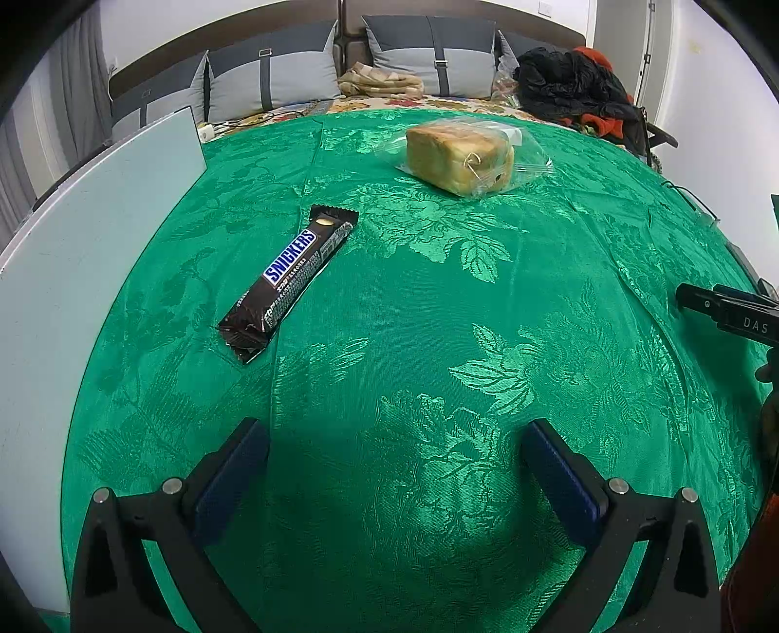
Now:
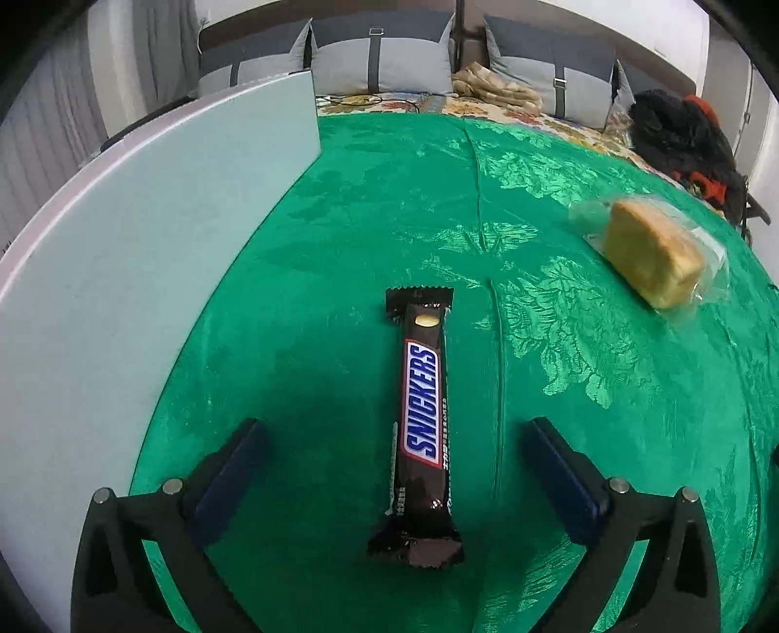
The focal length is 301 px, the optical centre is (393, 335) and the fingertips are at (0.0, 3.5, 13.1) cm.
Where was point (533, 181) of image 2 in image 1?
[368, 144]
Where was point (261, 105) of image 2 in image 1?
[150, 145]
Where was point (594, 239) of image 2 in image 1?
[405, 166]
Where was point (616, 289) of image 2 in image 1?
[418, 190]
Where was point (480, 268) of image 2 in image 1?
[296, 205]
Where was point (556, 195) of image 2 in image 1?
[389, 148]
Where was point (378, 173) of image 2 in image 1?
[244, 170]
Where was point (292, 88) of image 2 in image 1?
[175, 125]
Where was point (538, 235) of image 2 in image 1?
[354, 175]
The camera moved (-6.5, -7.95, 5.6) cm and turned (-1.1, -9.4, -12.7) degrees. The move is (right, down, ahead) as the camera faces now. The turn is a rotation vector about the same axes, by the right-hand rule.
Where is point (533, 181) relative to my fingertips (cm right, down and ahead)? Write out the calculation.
Same point in image 1: (368, 144)
Lens distortion: too large to triangulate
Depth: about 23.8 cm
Right of the camera: about 13.4 cm
Down from the camera: about -14.8 cm
From the fingertips = (right, down, depth) - fingertips = (13.4, -14.8, 23.8) - (0.0, 3.5, 13.1) = (13.4, -18.3, 10.7) cm
Between the fingers? no
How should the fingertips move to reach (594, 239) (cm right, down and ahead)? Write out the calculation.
Same point in image 1: (405, 166)
Lens distortion: too large to triangulate
Depth: about 18.3 cm
Right of the camera: about 15.3 cm
Down from the camera: about -7.3 cm
From the fingertips = (right, down, depth) - fingertips = (15.3, -7.3, 18.3) - (0.0, 3.5, 13.1) = (15.3, -10.8, 5.2) cm
Between the fingers? no
